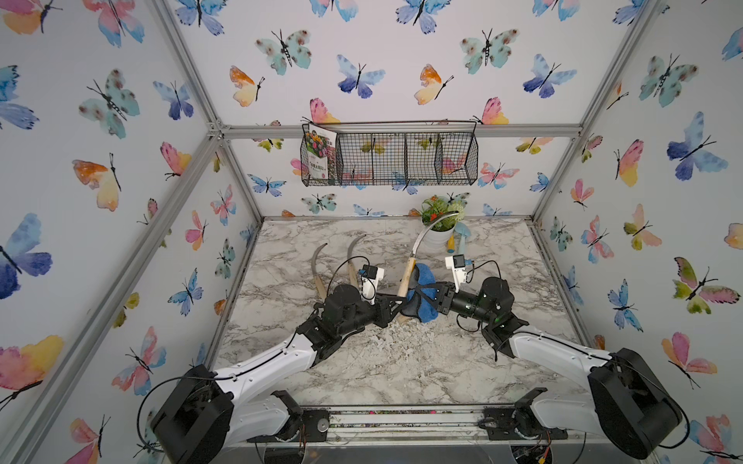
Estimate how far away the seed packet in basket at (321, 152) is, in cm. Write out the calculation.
True size ≈ 15.5 cm
Edges: (321, 127), (321, 178)
Size in the image = 178 − 127 = 51 px
Focal length ≈ 290 px
Depth = focal length × true size / size in the image = 290 × 15.5 / 51 = 88.1 cm
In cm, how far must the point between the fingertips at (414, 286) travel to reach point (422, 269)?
5.0
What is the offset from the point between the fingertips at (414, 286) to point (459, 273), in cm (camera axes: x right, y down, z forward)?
10.5, -3.7, -4.1
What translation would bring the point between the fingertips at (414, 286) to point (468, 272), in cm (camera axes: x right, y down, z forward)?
12.7, -4.0, -4.0
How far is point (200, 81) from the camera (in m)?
0.84
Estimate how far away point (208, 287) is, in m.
0.92
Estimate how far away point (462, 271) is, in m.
0.72
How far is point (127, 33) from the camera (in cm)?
65.0
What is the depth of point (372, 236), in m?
1.17
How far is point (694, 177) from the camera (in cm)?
62.7
